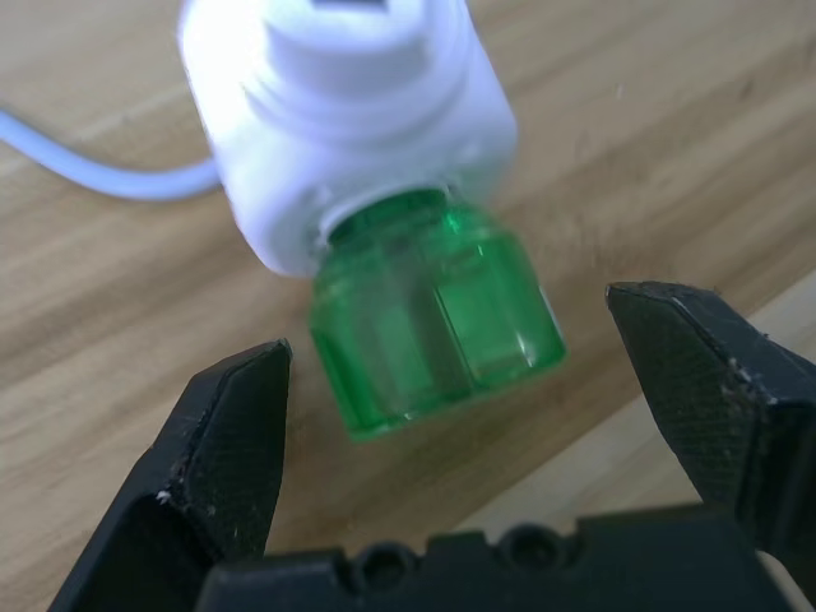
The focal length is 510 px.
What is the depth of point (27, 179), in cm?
11.6
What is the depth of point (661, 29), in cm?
15.0
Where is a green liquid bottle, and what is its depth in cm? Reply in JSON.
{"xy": [454, 313], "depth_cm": 8.3}
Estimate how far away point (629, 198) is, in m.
0.131
